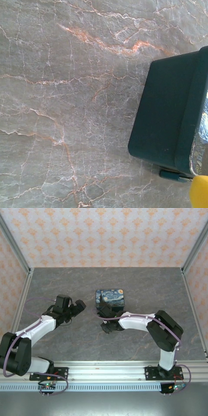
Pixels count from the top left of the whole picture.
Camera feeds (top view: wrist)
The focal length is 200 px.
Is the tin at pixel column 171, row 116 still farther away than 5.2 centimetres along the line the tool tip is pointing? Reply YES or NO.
YES

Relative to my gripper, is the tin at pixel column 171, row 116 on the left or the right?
right

